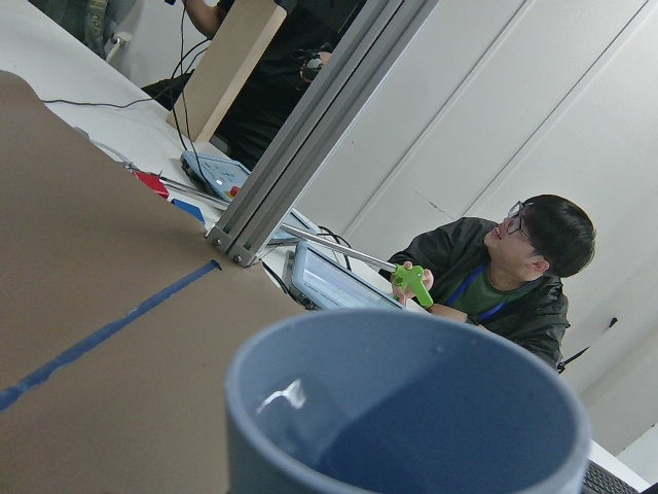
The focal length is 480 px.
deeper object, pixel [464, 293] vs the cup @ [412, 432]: pixel [464, 293]
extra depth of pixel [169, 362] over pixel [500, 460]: 0.24 m
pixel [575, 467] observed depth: 0.11 m
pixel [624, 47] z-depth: 2.15 m
